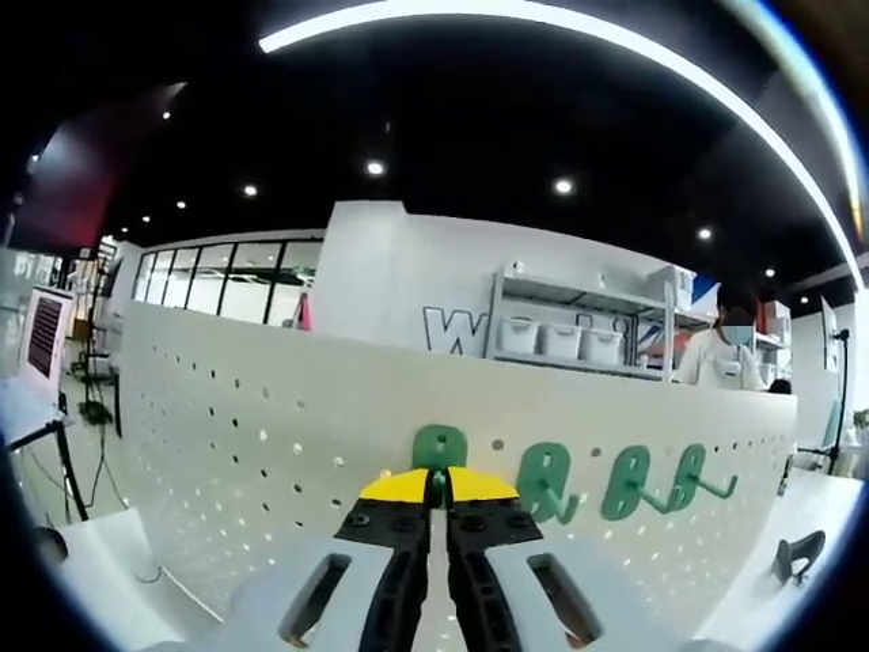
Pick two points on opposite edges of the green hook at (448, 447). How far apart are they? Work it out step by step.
Physical span ≈ 2.5 cm
Opposite edges: (413, 444), (468, 450)
Apparent span = √((468 − 413)² + (450 − 444)²) = 55 px
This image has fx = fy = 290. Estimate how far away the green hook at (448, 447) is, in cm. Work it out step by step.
Distance = focal length × physical span ÷ apparent span = 290 × 2.5 ÷ 55 = 13.2 cm
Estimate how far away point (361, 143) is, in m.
2.176
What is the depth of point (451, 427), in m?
0.127
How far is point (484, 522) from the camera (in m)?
0.071
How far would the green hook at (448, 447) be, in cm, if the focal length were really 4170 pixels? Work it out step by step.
Distance = focal length × physical span ÷ apparent span = 4170 × 2.5 ÷ 55 = 189.5 cm
